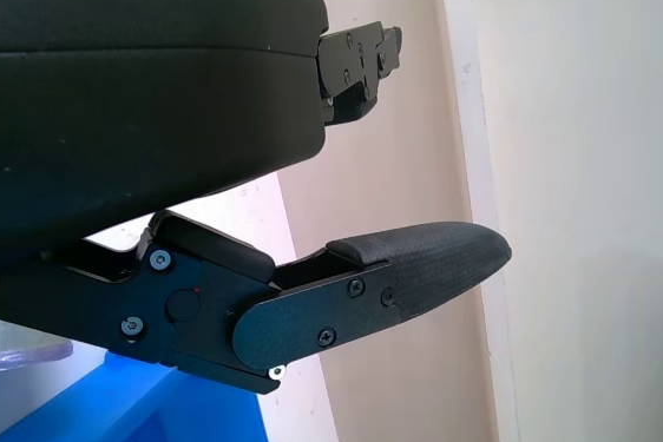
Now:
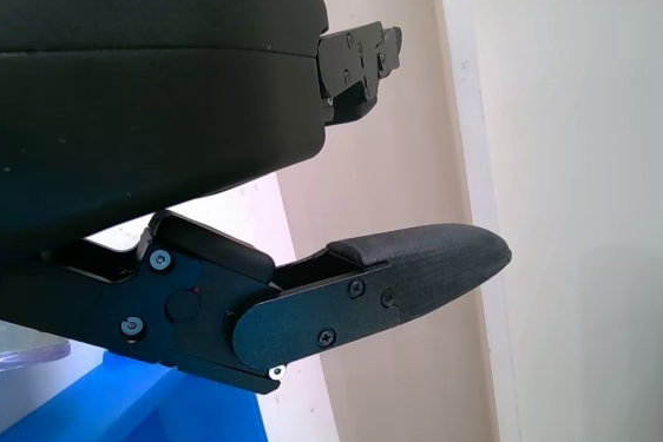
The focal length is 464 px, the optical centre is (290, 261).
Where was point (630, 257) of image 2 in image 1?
[631, 260]
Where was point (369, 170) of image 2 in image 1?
[371, 171]
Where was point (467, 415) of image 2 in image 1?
[467, 417]
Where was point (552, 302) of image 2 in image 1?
[552, 305]
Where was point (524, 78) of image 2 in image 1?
[526, 81]
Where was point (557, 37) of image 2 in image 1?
[559, 40]
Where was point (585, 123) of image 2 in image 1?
[587, 126]
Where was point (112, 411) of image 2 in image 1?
[114, 411]
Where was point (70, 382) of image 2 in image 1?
[71, 382]
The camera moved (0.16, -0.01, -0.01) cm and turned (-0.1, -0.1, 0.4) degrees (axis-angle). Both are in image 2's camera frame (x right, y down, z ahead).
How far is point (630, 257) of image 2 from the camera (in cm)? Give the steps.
Match in image 1: (631, 260)
Lens distortion: small
Corrected for the turn = (631, 260) rotated by (0.1, 0.1, -0.4) degrees = (632, 257)
Parallax in x = 632 - 630 = 2 px, too small to triangulate
Depth ≈ 56.1 cm
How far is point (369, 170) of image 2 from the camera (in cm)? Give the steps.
Match in image 1: (371, 171)
Lens distortion: small
Corrected for the turn = (371, 171) rotated by (0.1, 0.1, -0.4) degrees = (371, 170)
Parallax in x = 371 - 369 = 2 px, too small to triangulate
Depth ≈ 60.1 cm
